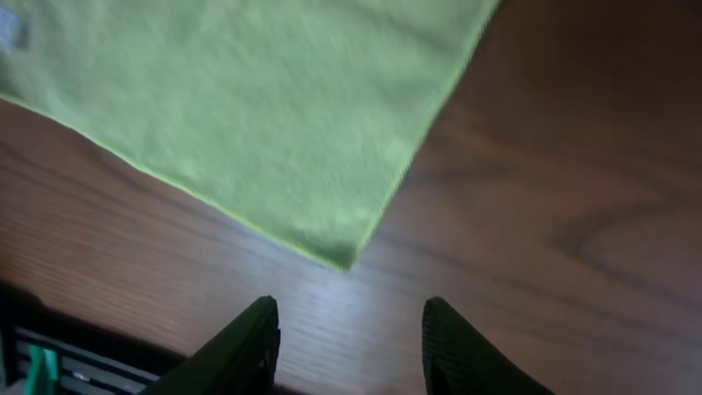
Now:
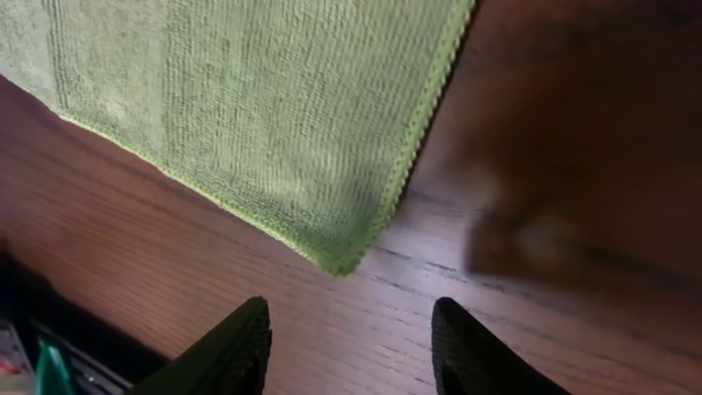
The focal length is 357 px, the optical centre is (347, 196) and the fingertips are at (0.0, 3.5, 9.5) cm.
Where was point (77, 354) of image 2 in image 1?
[76, 354]
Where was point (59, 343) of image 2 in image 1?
[54, 346]
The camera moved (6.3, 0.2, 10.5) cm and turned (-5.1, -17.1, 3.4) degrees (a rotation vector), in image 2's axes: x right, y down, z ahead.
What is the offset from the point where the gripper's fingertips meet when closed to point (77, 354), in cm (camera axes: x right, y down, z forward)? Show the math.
In image 1: (76, 354)
Lens distortion: small
With the camera's turn undone = (76, 354) rotated by (5.1, 17.1, -3.4) degrees = (229, 307)
Shift in x = 229 - 77 = 152 px
Pixels from centre = 229 - 347 = -118 px
Depth = (focal length · move right - pixels from centre · move ahead) / shift = (357 · 6.3 - (-118) · 10.5) / 152 = (2249.1 - (-1239)) / 152 = 3488.1 / 152 = 22.9 cm
Right of the camera ≈ -17.6 cm
Down from the camera ≈ 10.4 cm
Offset = (right, down, depth) - fingertips = (-17.6, 10.4, 22.9) - (0.0, 3.5, 9.5) = (-17.6, 6.9, 13.4) cm
Is that point where the fingertips would close? no
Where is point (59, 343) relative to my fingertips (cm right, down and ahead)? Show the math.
In image 1: (54, 346)
Lens distortion: small
With the camera's turn undone = (54, 346) rotated by (5.1, 17.1, -3.4) degrees = (213, 300)
Shift in x = 213 - 59 = 154 px
Pixels from centre = 213 - 347 = -134 px
Depth = (focal length · move right - pixels from centre · move ahead) / shift = (357 · 6.3 - (-134) · 10.5) / 154 = (2249.1 - (-1407)) / 154 = 3656.1 / 154 = 23.7 cm
Right of the camera ≈ -19.3 cm
Down from the camera ≈ 10.0 cm
Offset = (right, down, depth) - fingertips = (-19.3, 10.0, 23.7) - (0.0, 3.5, 9.5) = (-19.3, 6.5, 14.2) cm
Is that point where the fingertips would close? no
